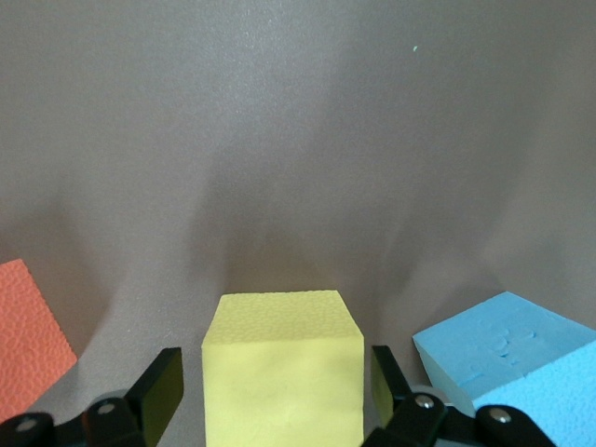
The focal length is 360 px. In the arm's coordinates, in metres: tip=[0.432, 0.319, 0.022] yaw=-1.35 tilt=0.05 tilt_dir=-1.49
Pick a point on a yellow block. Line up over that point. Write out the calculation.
Yellow block: at (284, 367)
Going straight down, the gripper lands at: (276, 356)
Error right in the image ≈ 0.003 m
Error up in the image ≈ 0.014 m (measured in the arm's xy plane; from this camera angle, the point appears below the landing spot)
Image right, in the arm's axes = (cos(yaw), sin(yaw)) = (cos(-1.35), sin(-1.35)) = (0.219, -0.976)
Image up, in the arm's axes = (-sin(yaw), cos(yaw)) = (0.976, 0.219)
Move = error right × image right + error up × image up = 0.003 × (0.219, -0.976) + 0.014 × (0.976, 0.219) = (0.014, 0.000) m
Target = tip + move = (0.432, 0.319) + (0.014, 0.000) = (0.446, 0.319) m
Length of the move = √(0.014² + 0.000²) = 0.014 m
Lined up before moving (within 0.02 m)? 0.014 < 0.02, so yes
